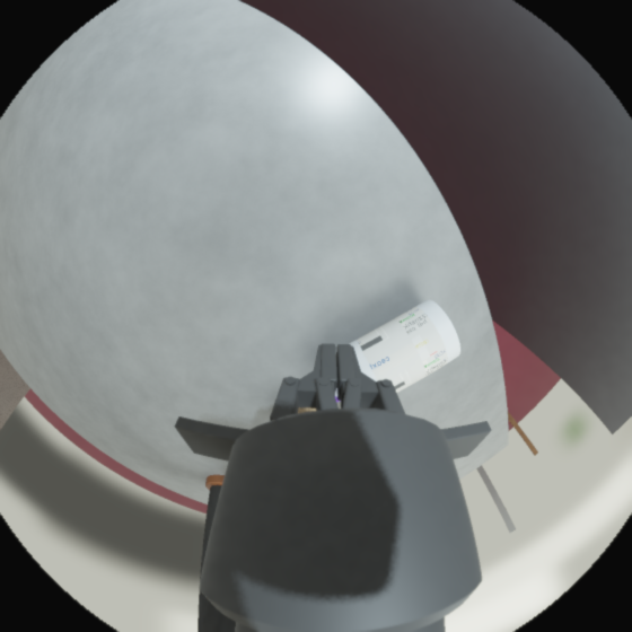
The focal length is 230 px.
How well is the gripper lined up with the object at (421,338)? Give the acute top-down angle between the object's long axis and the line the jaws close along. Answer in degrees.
About 31 deg.

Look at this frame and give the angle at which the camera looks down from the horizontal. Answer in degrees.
About 62 deg.

